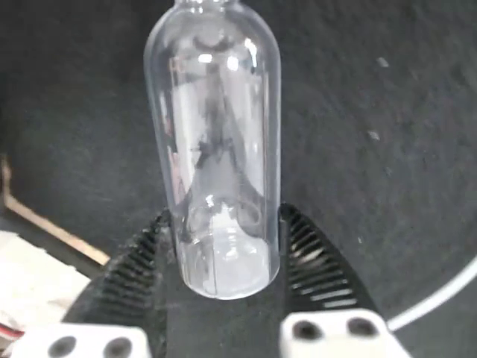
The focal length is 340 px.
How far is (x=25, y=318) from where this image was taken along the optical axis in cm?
17.4

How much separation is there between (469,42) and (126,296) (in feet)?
0.493

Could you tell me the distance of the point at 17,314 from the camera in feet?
0.566

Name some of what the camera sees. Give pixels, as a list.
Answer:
- bottle (217, 112)

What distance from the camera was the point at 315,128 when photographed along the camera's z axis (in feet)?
0.460

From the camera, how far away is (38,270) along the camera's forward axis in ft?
0.534

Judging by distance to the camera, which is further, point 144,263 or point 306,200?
point 306,200

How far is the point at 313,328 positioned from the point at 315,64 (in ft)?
0.307

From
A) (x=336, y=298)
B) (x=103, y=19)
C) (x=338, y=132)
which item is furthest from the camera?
(x=338, y=132)

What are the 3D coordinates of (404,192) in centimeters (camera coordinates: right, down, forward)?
(7.8, 0.8, 15.5)

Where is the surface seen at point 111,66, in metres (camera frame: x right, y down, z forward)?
(-0.046, -0.040, 0.126)

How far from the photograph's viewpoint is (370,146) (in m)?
0.145

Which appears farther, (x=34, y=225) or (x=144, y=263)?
(x=34, y=225)

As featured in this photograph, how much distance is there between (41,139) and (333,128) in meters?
0.119

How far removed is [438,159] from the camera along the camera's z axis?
149 mm

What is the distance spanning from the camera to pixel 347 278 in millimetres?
93

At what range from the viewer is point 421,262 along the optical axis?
0.568 feet

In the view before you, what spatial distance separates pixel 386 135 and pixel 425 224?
0.053 metres
